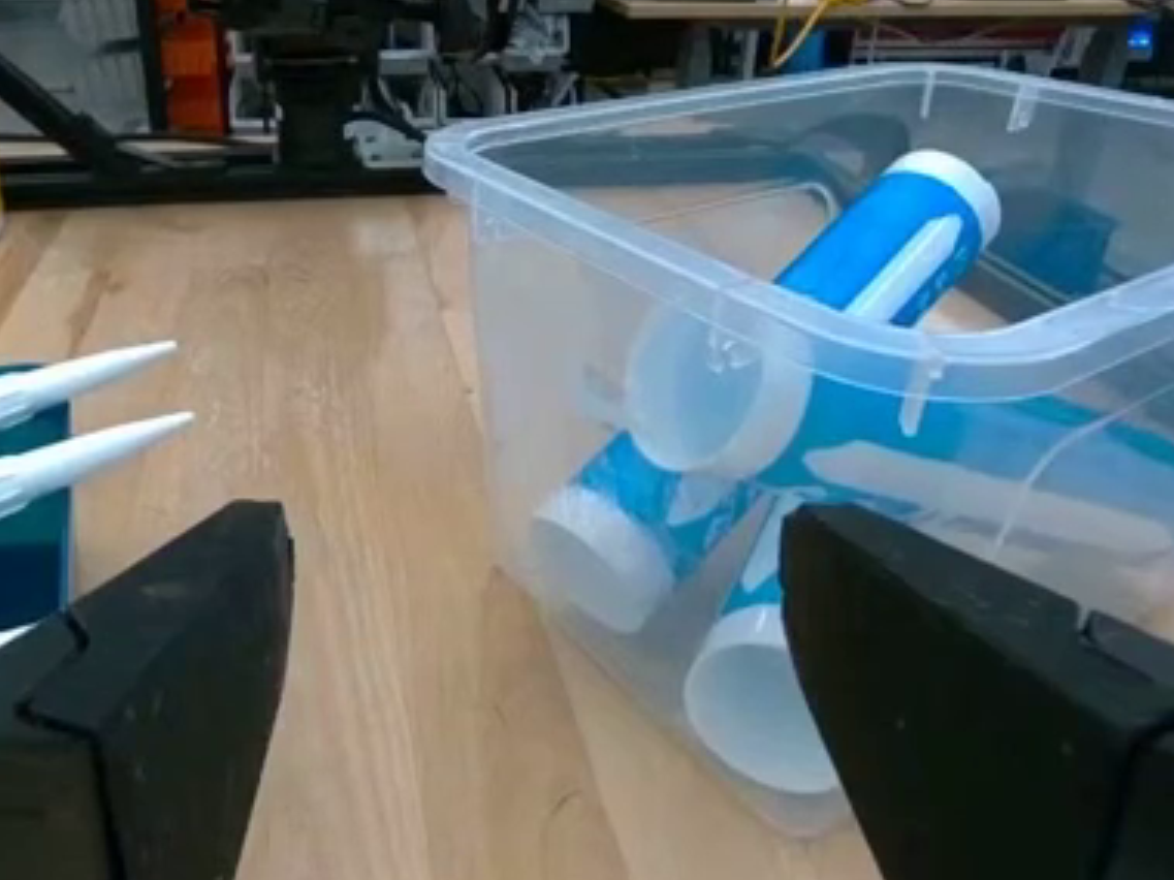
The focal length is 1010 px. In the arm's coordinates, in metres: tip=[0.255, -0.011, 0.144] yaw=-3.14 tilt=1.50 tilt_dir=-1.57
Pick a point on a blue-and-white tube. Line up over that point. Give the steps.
Blue-and-white tube: at (642, 512)
Going straight down, the gripper lands: below the image
Error right in the image ≈ 0.042 m
Error up in the image ≈ 0.138 m
Image right, in the arm's axes = (cos(yaw), sin(yaw)) = (cos(-3.14), sin(-3.14)) = (-1.000, -0.002)
Image up, in the arm's axes = (-sin(yaw), cos(yaw)) = (0.002, -1.000)
Move = error right × image right + error up × image up = 0.042 × (-1.000, -0.002) + 0.138 × (0.002, -1.000) = (-0.042, -0.138) m
Target = tip + move = (0.255, -0.011) + (-0.042, -0.138) = (0.213, -0.149) m
Length of the move = √((-0.042)² + (-0.138)²) = 0.144 m
Already lined up (within 0.02 m)? 0.144 ≥ 0.02, so no
